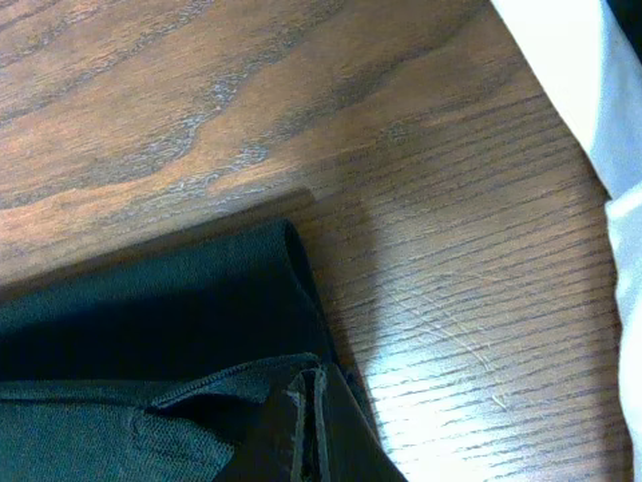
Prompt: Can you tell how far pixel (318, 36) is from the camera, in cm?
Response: Pixel (318, 36) sits about 13.7 cm away.

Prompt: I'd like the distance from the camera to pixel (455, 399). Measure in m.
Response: Pixel (455, 399) sits about 0.158 m away.

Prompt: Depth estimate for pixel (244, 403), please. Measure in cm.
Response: The depth is 16.2 cm.

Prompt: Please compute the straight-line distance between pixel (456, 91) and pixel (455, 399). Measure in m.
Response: About 0.106 m apart.

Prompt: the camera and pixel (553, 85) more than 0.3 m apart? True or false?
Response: False

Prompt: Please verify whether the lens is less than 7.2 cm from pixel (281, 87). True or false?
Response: False

